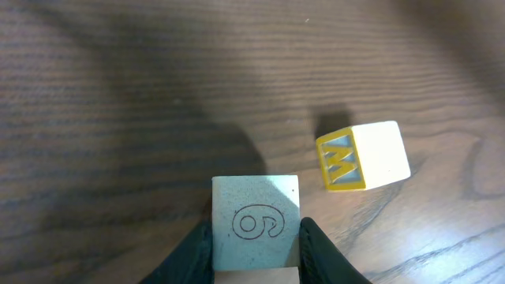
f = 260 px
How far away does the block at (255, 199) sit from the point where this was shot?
8.6 centimetres.
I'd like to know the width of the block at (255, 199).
2.9 centimetres.
